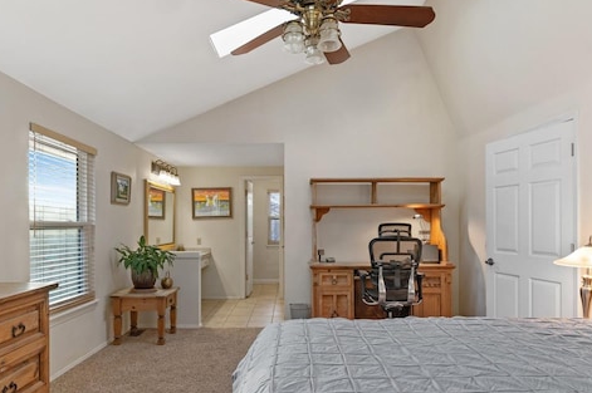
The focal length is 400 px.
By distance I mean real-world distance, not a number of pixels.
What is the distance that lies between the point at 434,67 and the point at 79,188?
399 cm

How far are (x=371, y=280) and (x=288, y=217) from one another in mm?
1346

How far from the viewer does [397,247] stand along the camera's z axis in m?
3.96

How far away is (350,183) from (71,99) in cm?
299

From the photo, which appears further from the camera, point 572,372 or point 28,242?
point 28,242

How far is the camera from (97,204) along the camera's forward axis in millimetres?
3772

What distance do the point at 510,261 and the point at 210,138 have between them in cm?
341

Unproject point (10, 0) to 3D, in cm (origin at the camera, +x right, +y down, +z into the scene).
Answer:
(-146, -100, 207)

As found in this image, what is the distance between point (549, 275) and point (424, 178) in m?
1.65

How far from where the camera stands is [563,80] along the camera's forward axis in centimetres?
319

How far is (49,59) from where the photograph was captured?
2631 millimetres

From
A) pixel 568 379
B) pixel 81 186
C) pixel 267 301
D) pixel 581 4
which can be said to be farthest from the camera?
pixel 267 301

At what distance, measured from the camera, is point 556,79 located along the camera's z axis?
325cm

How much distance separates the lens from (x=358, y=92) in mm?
4815

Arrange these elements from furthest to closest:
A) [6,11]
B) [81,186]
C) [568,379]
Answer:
1. [81,186]
2. [6,11]
3. [568,379]

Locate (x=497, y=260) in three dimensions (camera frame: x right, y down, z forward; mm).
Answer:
(1946, 628, 3872)

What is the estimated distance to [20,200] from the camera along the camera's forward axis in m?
2.70

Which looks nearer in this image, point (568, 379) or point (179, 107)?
point (568, 379)

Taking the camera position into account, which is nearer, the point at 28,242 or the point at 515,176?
the point at 28,242

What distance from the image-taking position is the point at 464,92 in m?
4.36

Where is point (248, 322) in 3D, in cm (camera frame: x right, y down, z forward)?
(-61, 160, 496)

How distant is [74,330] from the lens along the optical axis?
3.33 m

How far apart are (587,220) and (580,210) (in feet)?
0.33
